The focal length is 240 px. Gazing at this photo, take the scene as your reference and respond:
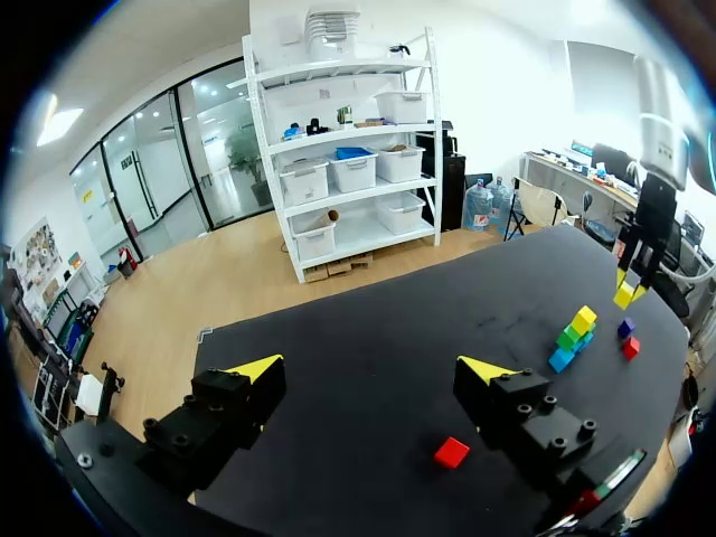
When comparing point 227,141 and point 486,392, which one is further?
point 227,141

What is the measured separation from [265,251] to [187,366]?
1.288 meters

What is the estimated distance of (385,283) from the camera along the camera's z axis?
1.569ft

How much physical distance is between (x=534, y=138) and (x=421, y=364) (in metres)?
3.102

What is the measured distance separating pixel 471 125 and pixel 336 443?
2.535 metres

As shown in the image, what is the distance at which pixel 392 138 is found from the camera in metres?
1.687

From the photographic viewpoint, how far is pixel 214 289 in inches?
66.05

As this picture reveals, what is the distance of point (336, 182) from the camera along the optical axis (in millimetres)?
1439

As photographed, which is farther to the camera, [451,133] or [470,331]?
[451,133]

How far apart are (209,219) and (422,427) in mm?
3343

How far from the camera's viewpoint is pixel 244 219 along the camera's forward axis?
276.6 centimetres

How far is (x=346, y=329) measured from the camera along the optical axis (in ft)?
1.291

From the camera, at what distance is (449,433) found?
0.236m

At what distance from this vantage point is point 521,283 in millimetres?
435

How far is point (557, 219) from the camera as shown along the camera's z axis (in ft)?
3.964

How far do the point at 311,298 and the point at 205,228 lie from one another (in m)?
2.343

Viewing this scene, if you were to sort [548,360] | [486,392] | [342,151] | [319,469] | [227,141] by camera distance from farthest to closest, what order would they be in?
[227,141] > [342,151] > [548,360] > [319,469] > [486,392]

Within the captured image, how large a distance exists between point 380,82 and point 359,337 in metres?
1.915

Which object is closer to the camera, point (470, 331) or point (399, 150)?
point (470, 331)

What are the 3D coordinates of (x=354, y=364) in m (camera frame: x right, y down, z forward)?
(-0.022, 0.137, 0.338)

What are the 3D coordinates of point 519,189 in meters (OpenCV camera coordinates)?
(1.111, -0.618, 1.396)

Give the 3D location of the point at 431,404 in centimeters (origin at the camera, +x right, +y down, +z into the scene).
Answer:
(8.4, 17.6, 27.4)

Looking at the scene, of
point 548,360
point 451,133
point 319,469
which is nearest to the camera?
point 319,469
